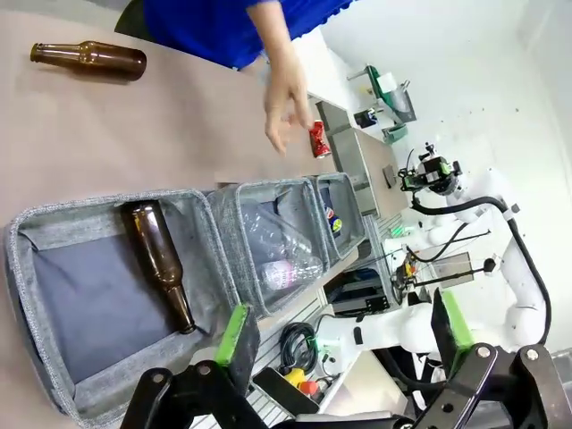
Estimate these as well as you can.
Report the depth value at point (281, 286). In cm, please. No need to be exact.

65 cm

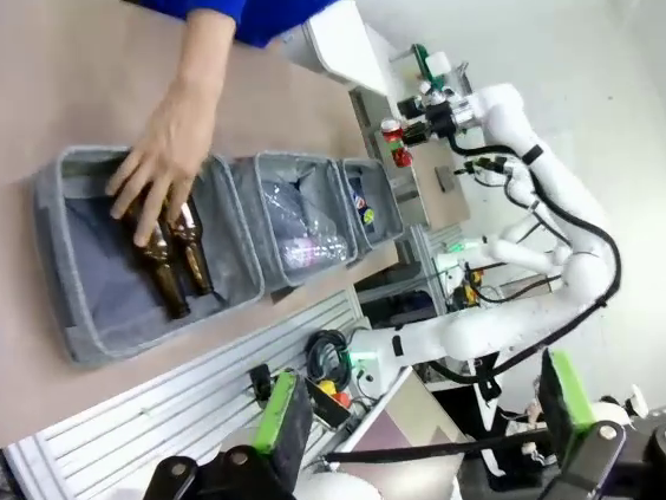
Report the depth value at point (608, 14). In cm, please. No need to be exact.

263 cm

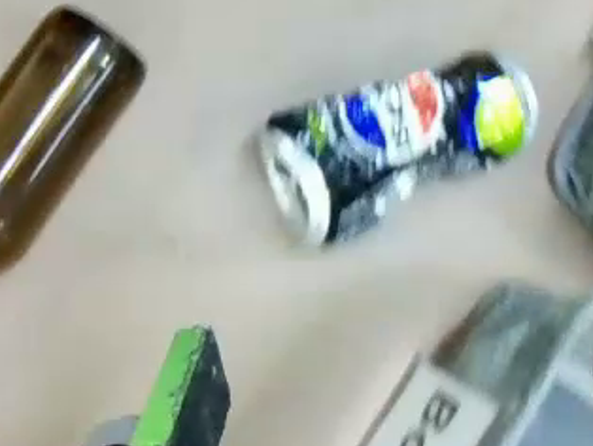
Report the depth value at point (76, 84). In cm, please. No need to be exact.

27 cm

